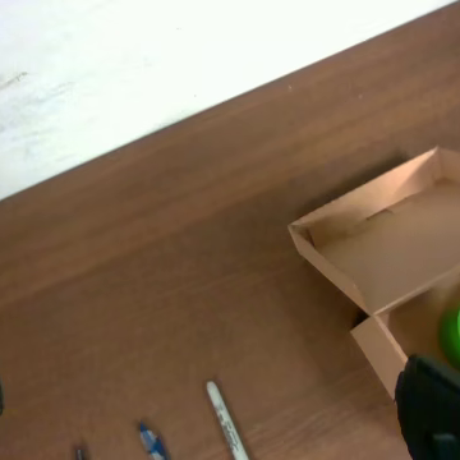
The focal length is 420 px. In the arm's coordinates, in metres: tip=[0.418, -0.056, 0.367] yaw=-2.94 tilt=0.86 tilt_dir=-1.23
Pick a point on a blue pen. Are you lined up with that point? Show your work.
Blue pen: pixel (146, 433)
Where the gripper would land, going straight down: (255, 398)
Error right in the picture: about -0.114 m
Error up in the picture: about -0.036 m
Picture right, in the arm's axes = (cos(yaw), sin(yaw)) = (cos(-2.94), sin(-2.94)) = (-0.980, -0.200)
Picture up, in the arm's axes = (-sin(yaw), cos(yaw)) = (0.200, -0.980)
Move = error right * picture right + error up * picture up = -0.114 * (-0.980, -0.200) + (-0.036) * (0.200, -0.980) = (0.105, 0.058) m
New position = tip + move = (0.418, -0.056) + (0.105, 0.058) = (0.523, 0.002) m
Length of the move = sqrt(0.105^2 + 0.058^2) = 0.120 m
Lined up (within 0.02 m)? 0.120 >= 0.02, so no
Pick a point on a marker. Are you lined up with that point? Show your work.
Marker: pixel (229, 428)
Where the gripper would land, going straight down: (255, 398)
Error right in the picture: about -0.027 m
Error up in the picture: about -0.029 m
Picture right, in the arm's axes = (cos(yaw), sin(yaw)) = (cos(-2.94), sin(-2.94)) = (-0.980, -0.200)
Picture up, in the arm's axes = (-sin(yaw), cos(yaw)) = (0.200, -0.980)
Move = error right * picture right + error up * picture up = -0.027 * (-0.980, -0.200) + (-0.029) * (0.200, -0.980) = (0.021, 0.034) m
New position = tip + move = (0.418, -0.056) + (0.021, 0.034) = (0.439, -0.022) m
Length of the move = sqrt(0.021^2 + 0.034^2) = 0.040 m
Lined up (within 0.02 m)? 0.040 >= 0.02, so no
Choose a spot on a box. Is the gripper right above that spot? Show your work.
Box: pixel (410, 242)
Where the gripper would land, going straight down: (255, 398)
Error right in the picture: about 0.160 m
Error up in the picture: about 0.143 m
Picture right, in the arm's axes = (cos(yaw), sin(yaw)) = (cos(-2.94), sin(-2.94)) = (-0.980, -0.200)
Picture up, in the arm's axes = (-sin(yaw), cos(yaw)) = (0.200, -0.980)
Move = error right * picture right + error up * picture up = 0.160 * (-0.980, -0.200) + 0.143 * (0.200, -0.980) = (-0.128, -0.172) m
New position = tip + move = (0.418, -0.056) + (-0.128, -0.172) = (0.290, -0.228) m
Length of the move = sqrt((-0.128)^2 + (-0.172)^2) = 0.214 m
Lined up (within 0.02 m)? 0.214 >= 0.02, so no
